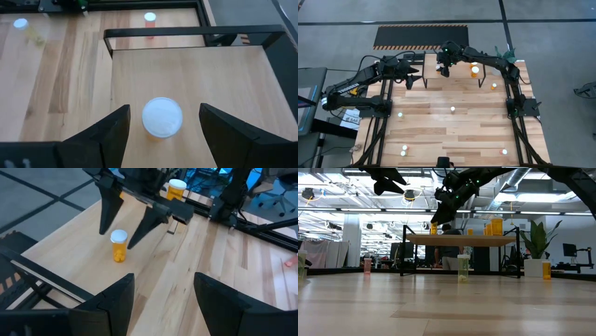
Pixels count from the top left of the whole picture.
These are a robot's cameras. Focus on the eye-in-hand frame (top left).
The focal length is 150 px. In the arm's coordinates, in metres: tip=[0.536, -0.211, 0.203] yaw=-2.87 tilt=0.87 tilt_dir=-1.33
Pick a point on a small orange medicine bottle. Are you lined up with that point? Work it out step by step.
Small orange medicine bottle: at (162, 118)
Going straight down, the gripper lands at: (165, 110)
Offset right in the picture ≈ -0.004 m
Offset up in the picture ≈ -0.009 m
Picture right, in the arm's axes = (cos(yaw), sin(yaw)) = (cos(-2.87), sin(-2.87)) = (-0.963, -0.268)
Picture up, in the arm's axes = (-sin(yaw), cos(yaw)) = (0.268, -0.963)
Move = offset right × picture right + offset up × picture up = -0.004 × (-0.963, -0.268) + (-0.009) × (0.268, -0.963) = (0.001, 0.010) m
New position = tip + move = (0.536, -0.211) + (0.001, 0.010) = (0.537, -0.201) m
Distance to move = √(0.001² + 0.010²) = 0.010 m
Lined up (within 0.02 m)? 0.010 < 0.02, so yes
